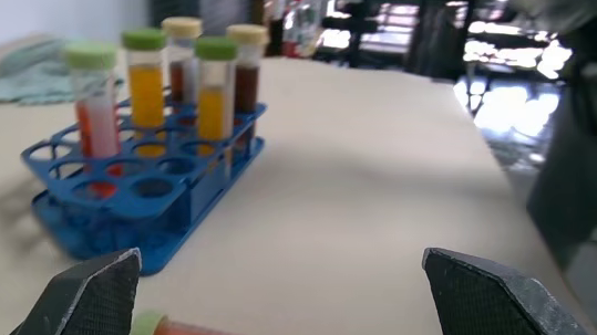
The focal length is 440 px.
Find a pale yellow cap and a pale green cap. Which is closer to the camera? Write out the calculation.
Pale yellow cap: at (177, 25), depth ≈ 39.1 cm
Pale green cap: at (147, 321), depth ≈ 20.0 cm
Comparison: 20.0 < 39.1
Closer: pale green cap
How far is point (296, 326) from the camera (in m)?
0.24
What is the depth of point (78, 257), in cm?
28.6
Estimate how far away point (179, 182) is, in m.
0.29
